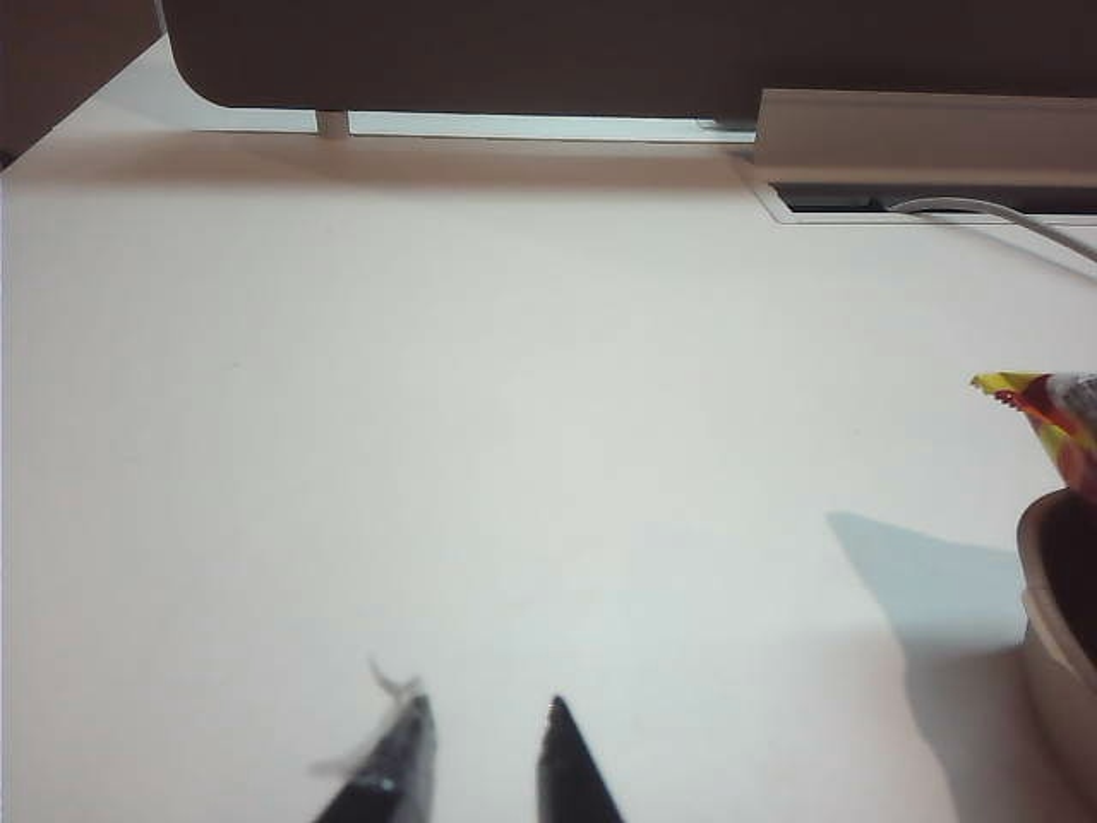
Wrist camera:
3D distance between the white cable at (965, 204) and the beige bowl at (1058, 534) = 38.1 cm.
